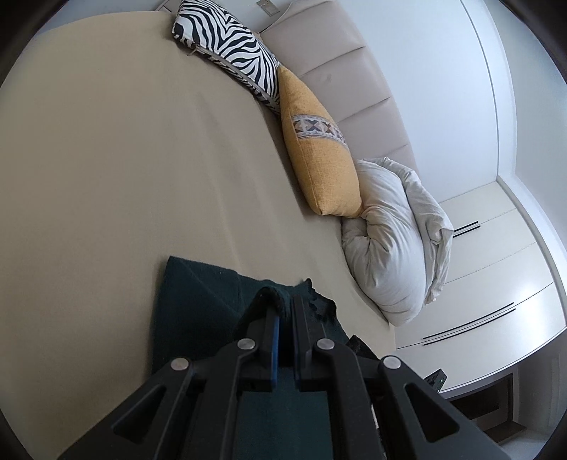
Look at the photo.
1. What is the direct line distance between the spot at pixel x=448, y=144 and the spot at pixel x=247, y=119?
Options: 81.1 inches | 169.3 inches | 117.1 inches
81.1 inches
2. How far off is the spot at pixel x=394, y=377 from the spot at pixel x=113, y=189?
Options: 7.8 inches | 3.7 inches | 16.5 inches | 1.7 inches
7.8 inches
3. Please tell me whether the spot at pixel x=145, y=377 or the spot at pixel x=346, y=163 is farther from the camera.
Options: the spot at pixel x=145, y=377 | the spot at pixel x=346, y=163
the spot at pixel x=346, y=163
